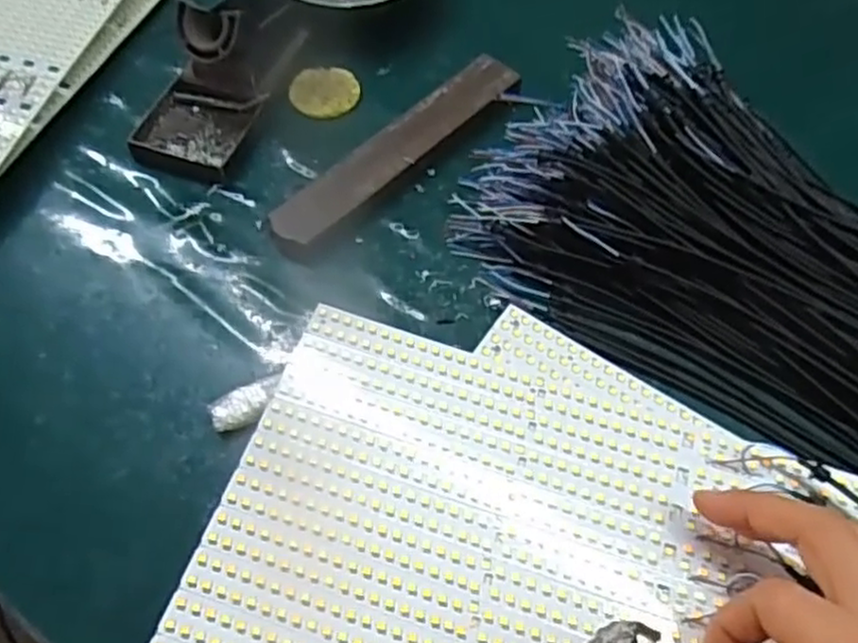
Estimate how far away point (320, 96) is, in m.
0.497
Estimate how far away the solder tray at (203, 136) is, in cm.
47.8
